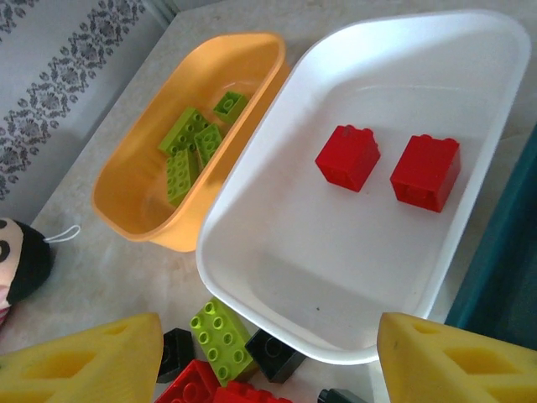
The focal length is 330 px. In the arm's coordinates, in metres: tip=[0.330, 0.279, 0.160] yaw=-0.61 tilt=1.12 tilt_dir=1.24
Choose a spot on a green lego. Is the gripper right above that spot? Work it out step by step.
Green lego: at (222, 336)
Spot straight below the gripper: (356, 366)
Error right in the picture ~ -0.109 m
Error up in the picture ~ 0.034 m
Picture right, in the arm's axes = (cos(yaw), sin(yaw)) = (cos(-0.61), sin(-0.61)) = (0.820, -0.573)
Picture up, in the arm's axes = (-sin(yaw), cos(yaw)) = (0.573, 0.820)
Move = error right * picture right + error up * picture up = -0.109 * (0.820, -0.573) + 0.034 * (0.573, 0.820) = (-0.070, 0.090) m
Goal = tip + move = (0.330, 0.279) + (-0.070, 0.090) = (0.260, 0.369) m
Length of the move = sqrt((-0.070)**2 + 0.090**2) = 0.114 m
Lined up (within 0.02 m)? 0.114 >= 0.02, so no
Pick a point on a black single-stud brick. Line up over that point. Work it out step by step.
Black single-stud brick: at (278, 360)
Spot straight below the gripper: (356, 366)
Error right in the picture ~ -0.063 m
Error up in the picture ~ 0.013 m
Picture right, in the arm's axes = (cos(yaw), sin(yaw)) = (cos(-0.61), sin(-0.61)) = (0.820, -0.573)
Picture up, in the arm's axes = (-sin(yaw), cos(yaw)) = (0.573, 0.820)
Move = error right * picture right + error up * picture up = -0.063 * (0.820, -0.573) + 0.013 * (0.573, 0.820) = (-0.044, 0.047) m
Goal = tip + move = (0.330, 0.279) + (-0.044, 0.047) = (0.286, 0.326) m
Length of the move = sqrt((-0.044)**2 + 0.047**2) = 0.064 m
Already lined up (within 0.02 m)? 0.064 >= 0.02, so no
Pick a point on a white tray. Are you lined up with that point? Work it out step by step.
White tray: at (310, 256)
Spot straight below the gripper: (356, 366)
Error right in the picture ~ -0.042 m
Error up in the picture ~ 0.089 m
Picture right, in the arm's axes = (cos(yaw), sin(yaw)) = (cos(-0.61), sin(-0.61)) = (0.820, -0.573)
Picture up, in the arm's axes = (-sin(yaw), cos(yaw)) = (0.573, 0.820)
Move = error right * picture right + error up * picture up = -0.042 * (0.820, -0.573) + 0.089 * (0.573, 0.820) = (0.017, 0.097) m
Goal = tip + move = (0.330, 0.279) + (0.017, 0.097) = (0.347, 0.376) m
Length of the move = sqrt(0.017**2 + 0.097**2) = 0.098 m
Lined up (within 0.02 m)? 0.098 >= 0.02, so no
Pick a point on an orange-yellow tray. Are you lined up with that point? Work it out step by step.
Orange-yellow tray: at (245, 63)
Spot straight below the gripper: (356, 366)
Error right in the picture ~ -0.088 m
Error up in the picture ~ 0.334 m
Picture right, in the arm's axes = (cos(yaw), sin(yaw)) = (cos(-0.61), sin(-0.61)) = (0.820, -0.573)
Picture up, in the arm's axes = (-sin(yaw), cos(yaw)) = (0.573, 0.820)
Move = error right * picture right + error up * picture up = -0.088 * (0.820, -0.573) + 0.334 * (0.573, 0.820) = (0.119, 0.324) m
Goal = tip + move = (0.330, 0.279) + (0.119, 0.324) = (0.449, 0.603) m
Length of the move = sqrt(0.119**2 + 0.324**2) = 0.345 m
Lined up (within 0.02 m)? 0.345 >= 0.02, so no
